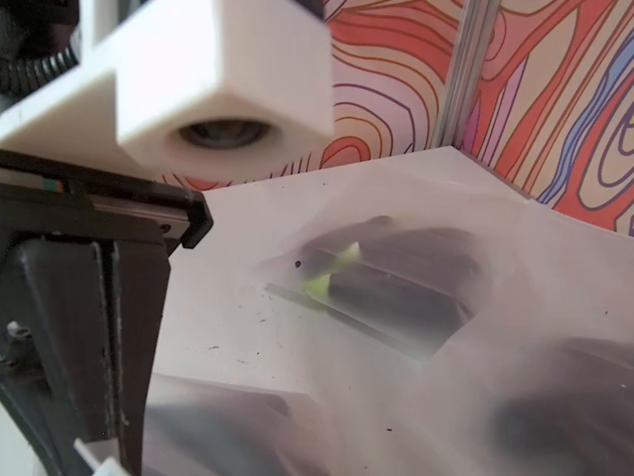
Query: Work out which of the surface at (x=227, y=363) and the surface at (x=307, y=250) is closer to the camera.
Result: the surface at (x=227, y=363)
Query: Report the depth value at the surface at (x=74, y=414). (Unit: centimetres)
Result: 9.4 centimeters
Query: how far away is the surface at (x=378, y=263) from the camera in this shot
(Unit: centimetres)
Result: 46.3 centimeters
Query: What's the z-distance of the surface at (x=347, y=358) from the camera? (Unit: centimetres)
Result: 41.3 centimeters
